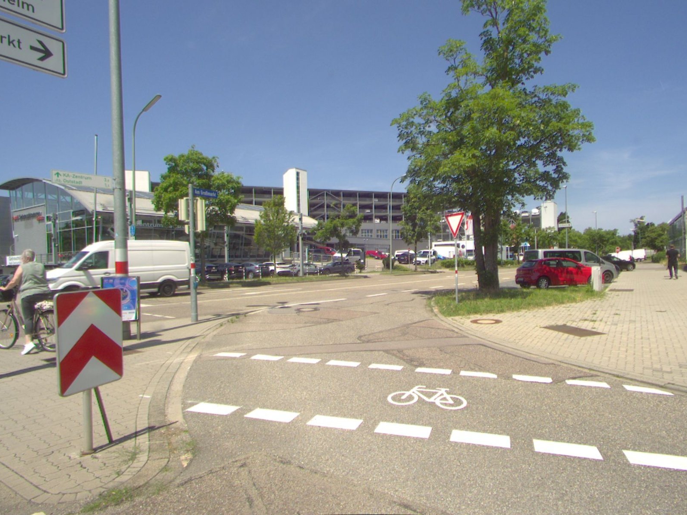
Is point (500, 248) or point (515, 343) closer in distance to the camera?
point (515, 343)

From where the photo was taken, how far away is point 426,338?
8599 millimetres

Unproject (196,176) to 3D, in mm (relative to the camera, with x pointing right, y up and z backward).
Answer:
(-8673, 4605, -25637)

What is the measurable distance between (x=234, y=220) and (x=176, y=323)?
1710cm

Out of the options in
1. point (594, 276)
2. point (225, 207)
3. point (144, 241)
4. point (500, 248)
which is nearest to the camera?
point (500, 248)

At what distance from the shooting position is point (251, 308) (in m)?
14.3

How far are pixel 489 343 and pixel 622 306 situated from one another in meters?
6.70

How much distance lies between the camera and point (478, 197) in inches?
518

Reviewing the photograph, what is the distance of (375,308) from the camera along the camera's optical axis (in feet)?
45.8

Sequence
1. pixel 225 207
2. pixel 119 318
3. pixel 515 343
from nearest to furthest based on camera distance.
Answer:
pixel 119 318 → pixel 515 343 → pixel 225 207

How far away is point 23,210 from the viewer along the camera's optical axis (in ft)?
175

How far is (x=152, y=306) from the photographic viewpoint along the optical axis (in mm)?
15745

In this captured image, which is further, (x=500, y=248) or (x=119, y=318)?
(x=500, y=248)

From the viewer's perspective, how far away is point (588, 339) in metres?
7.78

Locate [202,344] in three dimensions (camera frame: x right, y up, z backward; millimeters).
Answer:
(-2748, -1633, -8393)

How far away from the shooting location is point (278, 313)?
42.5 feet

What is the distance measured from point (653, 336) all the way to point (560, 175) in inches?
356

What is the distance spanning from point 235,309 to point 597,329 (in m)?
10.6

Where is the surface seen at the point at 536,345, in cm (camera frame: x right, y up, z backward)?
(361, -158, -767)

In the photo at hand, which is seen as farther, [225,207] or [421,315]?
[225,207]

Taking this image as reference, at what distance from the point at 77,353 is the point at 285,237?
1133 inches

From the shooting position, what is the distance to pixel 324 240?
3434 centimetres

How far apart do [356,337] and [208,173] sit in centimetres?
2017
